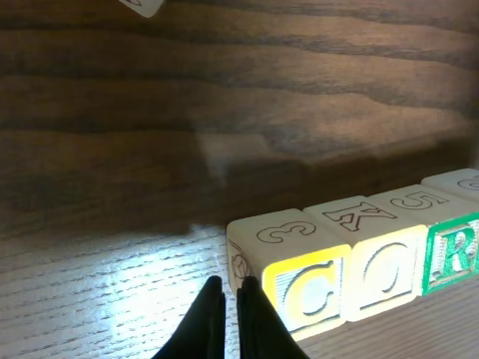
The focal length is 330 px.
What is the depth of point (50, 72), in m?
0.08
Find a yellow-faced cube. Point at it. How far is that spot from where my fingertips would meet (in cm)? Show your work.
Where the fingertips would meet: at (226, 294), depth ≈ 9.5 cm
Yellow-faced cube: at (385, 235), depth ≈ 9.9 cm
Forward = object depth - fingertip depth = 9.9 - 9.5 = 0.4 cm
Right of the fingertips ≈ 4.9 cm
Down from the fingertips ≈ -1.7 cm
Straight-line distance = √(forward² + right² + down²) = √(0.4² + 4.9² + (-1.7)²) = 5.2 cm
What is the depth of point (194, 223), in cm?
11.0
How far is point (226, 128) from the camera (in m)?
0.10
